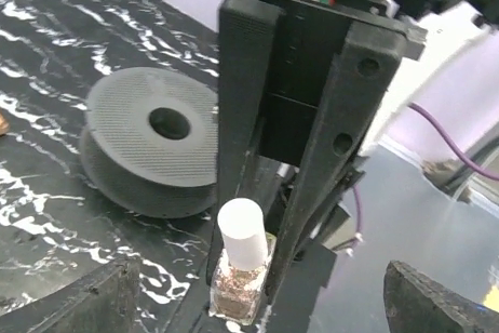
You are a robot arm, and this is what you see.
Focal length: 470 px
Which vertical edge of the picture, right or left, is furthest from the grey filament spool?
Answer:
Right
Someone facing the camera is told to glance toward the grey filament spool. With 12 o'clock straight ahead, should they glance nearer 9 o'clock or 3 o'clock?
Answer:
3 o'clock
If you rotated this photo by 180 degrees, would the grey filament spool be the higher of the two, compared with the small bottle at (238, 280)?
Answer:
No
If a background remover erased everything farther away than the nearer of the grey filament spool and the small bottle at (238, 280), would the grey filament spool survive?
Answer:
No
